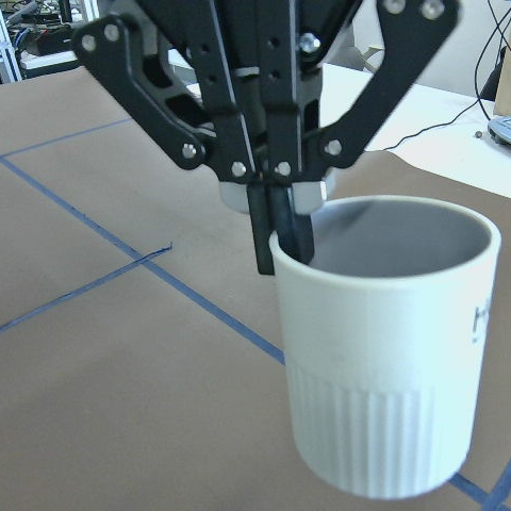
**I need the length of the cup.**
121 millimetres.

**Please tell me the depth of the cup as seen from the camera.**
150 millimetres.

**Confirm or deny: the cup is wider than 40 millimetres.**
Yes.

